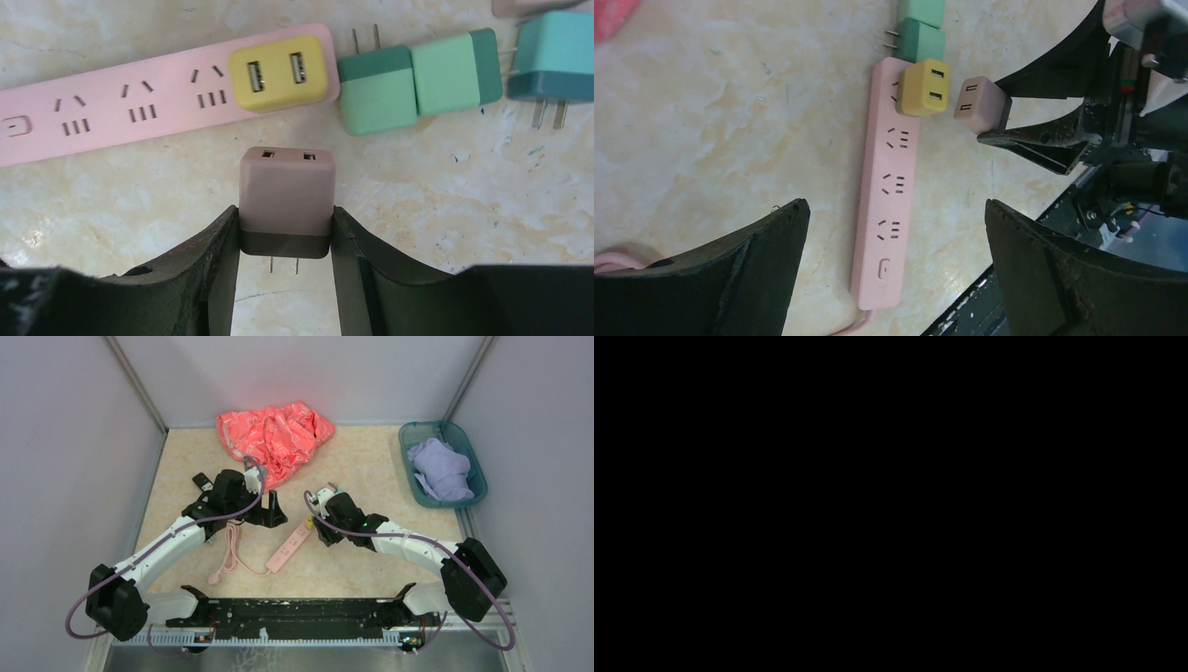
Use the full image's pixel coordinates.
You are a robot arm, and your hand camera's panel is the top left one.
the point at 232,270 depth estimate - 0.116m
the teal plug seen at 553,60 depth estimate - 0.162m
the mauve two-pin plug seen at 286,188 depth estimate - 0.123m
